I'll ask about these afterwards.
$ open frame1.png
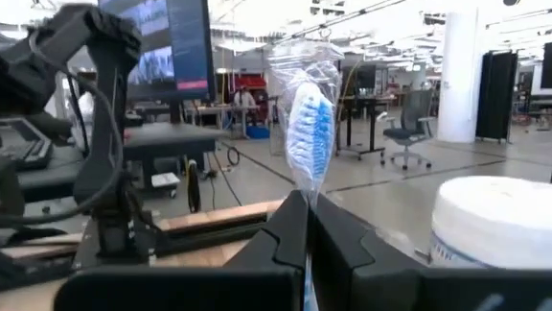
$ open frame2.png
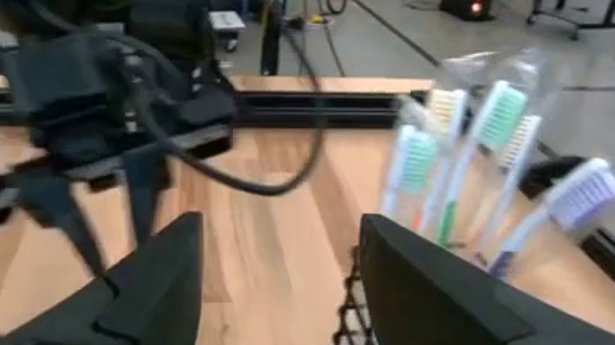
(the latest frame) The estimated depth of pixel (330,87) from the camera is 0.75m.
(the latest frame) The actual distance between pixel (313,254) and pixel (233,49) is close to 3.04m.
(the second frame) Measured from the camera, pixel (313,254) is 0.44m away.
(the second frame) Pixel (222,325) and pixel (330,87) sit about 0.46m from each other.
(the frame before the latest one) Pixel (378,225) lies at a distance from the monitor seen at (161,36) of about 2.33m.
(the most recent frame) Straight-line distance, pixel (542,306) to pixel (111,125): 0.26m.
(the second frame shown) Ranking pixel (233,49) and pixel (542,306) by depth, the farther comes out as pixel (233,49).
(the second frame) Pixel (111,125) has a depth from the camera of 0.28m.
